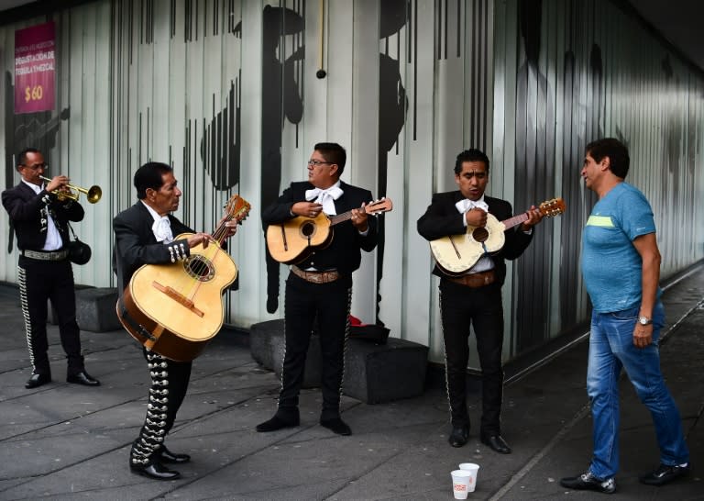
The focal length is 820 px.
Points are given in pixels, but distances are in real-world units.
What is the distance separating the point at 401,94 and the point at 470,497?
3404mm

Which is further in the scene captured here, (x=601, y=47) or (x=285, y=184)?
(x=601, y=47)

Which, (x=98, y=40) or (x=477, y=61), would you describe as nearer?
(x=477, y=61)

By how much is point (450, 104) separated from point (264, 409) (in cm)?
265

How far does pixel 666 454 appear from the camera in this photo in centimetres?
433

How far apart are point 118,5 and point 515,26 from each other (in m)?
4.89

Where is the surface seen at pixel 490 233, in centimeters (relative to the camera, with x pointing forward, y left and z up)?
(484, -82, 10)

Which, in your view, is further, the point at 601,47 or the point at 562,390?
the point at 601,47

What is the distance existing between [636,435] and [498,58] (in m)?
2.82

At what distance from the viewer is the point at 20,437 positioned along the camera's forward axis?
506 cm

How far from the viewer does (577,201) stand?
27.9 ft

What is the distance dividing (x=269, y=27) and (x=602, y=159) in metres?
4.20

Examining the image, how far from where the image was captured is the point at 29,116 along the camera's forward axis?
1047 cm

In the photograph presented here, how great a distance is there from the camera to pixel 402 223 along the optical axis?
6578 mm

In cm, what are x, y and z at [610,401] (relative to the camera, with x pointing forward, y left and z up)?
(420, -132, -77)

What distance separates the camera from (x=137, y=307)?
402 cm

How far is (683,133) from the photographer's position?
14.4 metres

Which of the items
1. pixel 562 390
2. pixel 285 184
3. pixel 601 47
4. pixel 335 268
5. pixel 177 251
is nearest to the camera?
pixel 177 251

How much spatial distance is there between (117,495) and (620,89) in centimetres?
790

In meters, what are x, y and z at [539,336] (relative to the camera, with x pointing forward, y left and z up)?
(7.30, -1.67, -0.76)

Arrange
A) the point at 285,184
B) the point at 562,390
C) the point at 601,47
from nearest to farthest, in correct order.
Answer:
the point at 562,390 → the point at 285,184 → the point at 601,47

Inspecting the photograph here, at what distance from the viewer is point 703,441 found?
5012 mm

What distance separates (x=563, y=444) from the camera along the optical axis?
5.04 metres
